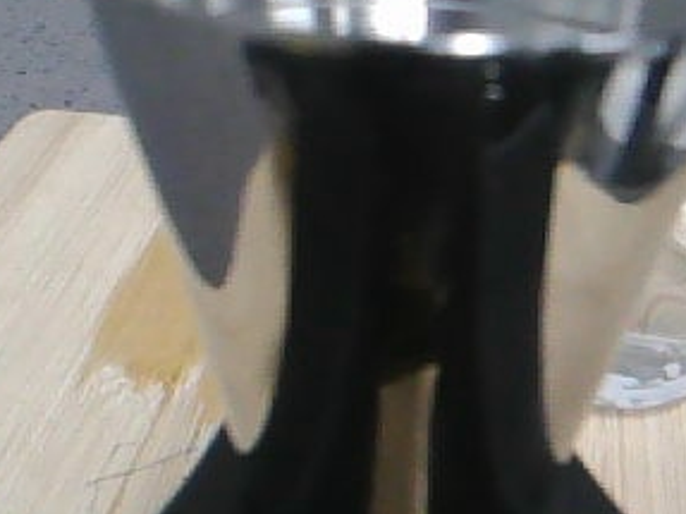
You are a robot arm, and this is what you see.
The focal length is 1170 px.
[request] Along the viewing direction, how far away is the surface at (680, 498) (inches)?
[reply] About 8.4 inches.
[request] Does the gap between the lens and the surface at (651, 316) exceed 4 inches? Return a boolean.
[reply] true
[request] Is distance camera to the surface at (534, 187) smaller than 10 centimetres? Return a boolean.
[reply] true
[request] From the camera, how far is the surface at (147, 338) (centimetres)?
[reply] Maybe 24.8 centimetres.
